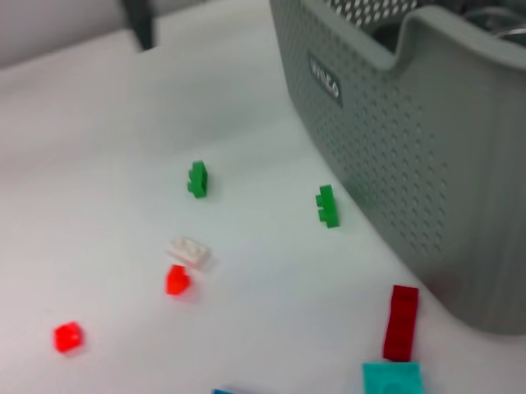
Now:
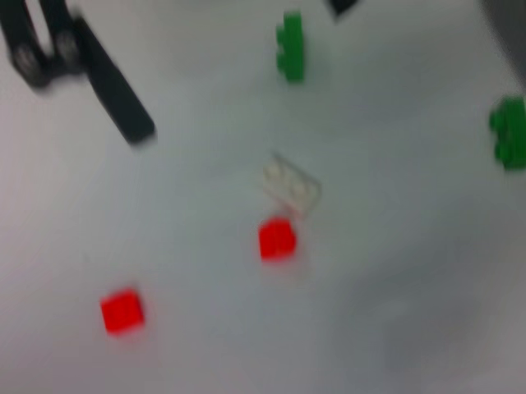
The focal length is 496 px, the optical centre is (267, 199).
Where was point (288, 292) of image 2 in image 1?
[181, 313]
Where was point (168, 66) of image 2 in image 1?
[119, 191]
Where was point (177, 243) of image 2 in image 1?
[110, 292]
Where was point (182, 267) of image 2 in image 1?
[112, 305]
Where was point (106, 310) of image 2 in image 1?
[56, 334]
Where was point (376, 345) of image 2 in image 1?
[237, 340]
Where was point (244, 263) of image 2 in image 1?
[154, 299]
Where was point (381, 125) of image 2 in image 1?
[251, 210]
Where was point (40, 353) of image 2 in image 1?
[7, 369]
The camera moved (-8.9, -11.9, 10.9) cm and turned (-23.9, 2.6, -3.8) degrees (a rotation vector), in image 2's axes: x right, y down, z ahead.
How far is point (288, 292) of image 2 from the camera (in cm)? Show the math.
Match in image 1: (181, 313)
Lens distortion: small
With the camera's turn undone = (181, 313) rotated by (23.9, -2.6, 3.8) degrees = (157, 96)
Shift in y = 96 − 292 = -196 px
Pixels from centre = 96 − 199 = -103 px
Depth = (focal length × move down − pixels from centre × move ahead) / shift = (496 × (-11.9) − (-103) × 10.9) / (-196) = (-5902.4 − (-1122.7)) / (-196) = -4779.7 / (-196) = 24.4 cm
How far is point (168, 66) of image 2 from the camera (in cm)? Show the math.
Match in image 1: (119, 191)
Lens distortion: small
With the camera's turn undone = (119, 191) rotated by (23.9, -2.6, 3.8) degrees = (85, -45)
Shift in y = -45 − 66 = -111 px
Pixels from centre = -45 − 199 = -244 px
Depth = (focal length × move down − pixels from centre × move ahead) / shift = (496 × (-11.9) − (-244) × 10.9) / (-111) = (-5902.4 − (-2659.6)) / (-111) = -3242.8 / (-111) = 29.2 cm
